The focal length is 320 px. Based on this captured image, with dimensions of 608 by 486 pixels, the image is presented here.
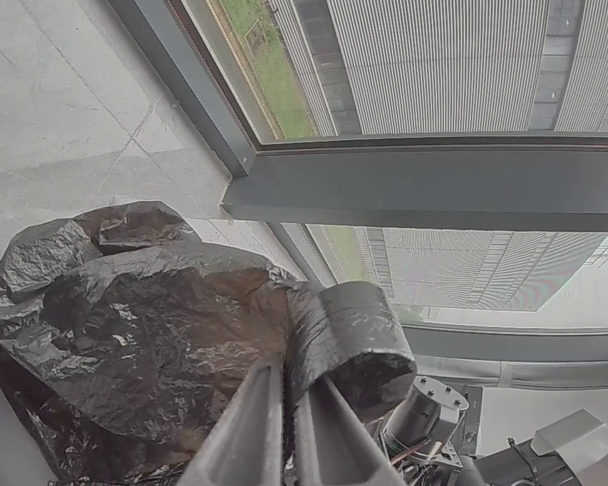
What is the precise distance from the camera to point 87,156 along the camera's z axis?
37.6 cm

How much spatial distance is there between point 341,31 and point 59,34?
1.317 ft

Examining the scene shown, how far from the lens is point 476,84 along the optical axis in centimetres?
45.2

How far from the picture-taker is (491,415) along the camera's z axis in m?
2.049

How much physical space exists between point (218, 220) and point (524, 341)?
1935 mm

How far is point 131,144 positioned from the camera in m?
0.443

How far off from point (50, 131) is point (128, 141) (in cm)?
12.9

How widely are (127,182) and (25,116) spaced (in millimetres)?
182

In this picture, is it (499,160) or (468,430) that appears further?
(468,430)

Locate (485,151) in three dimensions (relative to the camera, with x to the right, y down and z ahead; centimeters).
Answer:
(34.3, -16.0, 54.9)

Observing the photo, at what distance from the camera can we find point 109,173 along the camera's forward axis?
16.30 inches

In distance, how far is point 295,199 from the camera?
24.67 inches

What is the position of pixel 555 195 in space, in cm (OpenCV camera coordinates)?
(43.2, -6.5, 47.3)

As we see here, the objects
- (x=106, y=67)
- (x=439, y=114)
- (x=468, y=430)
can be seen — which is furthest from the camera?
(x=468, y=430)

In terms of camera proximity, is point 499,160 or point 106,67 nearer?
point 106,67

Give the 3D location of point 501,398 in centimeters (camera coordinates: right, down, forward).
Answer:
(140.7, 114.7, 207.2)

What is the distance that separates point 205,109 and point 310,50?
8.44 inches

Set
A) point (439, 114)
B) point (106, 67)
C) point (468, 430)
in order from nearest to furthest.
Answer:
point (106, 67) < point (439, 114) < point (468, 430)

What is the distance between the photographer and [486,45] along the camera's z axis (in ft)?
1.269

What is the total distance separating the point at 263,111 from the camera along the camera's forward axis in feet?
2.019

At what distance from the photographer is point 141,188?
475mm

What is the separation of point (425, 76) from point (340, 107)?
163 mm

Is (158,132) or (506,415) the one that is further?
(506,415)
